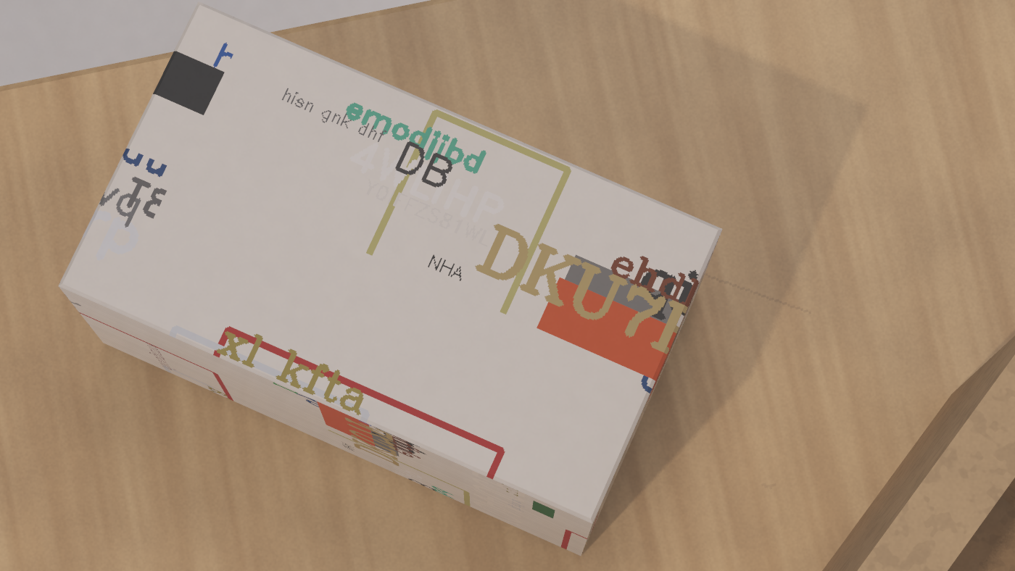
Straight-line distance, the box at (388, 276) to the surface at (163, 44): 30 in.
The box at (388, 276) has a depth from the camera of 22 in.
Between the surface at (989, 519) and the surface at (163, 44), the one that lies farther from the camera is the surface at (163, 44).
